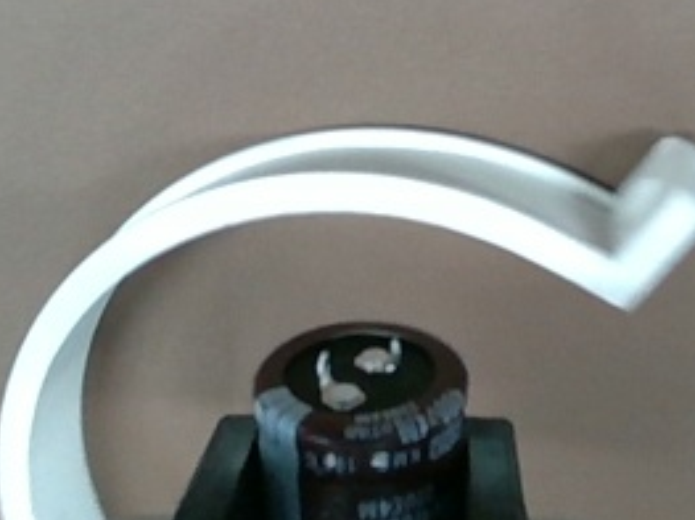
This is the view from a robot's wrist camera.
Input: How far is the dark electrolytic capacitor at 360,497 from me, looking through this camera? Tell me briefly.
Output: It's roughly 0.136 m from the lens.
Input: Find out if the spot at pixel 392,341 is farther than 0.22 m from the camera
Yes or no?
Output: No.
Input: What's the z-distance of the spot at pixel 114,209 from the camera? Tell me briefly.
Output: About 0.220 m from the camera.
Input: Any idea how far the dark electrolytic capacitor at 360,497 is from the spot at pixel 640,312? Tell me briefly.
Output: approx 0.091 m
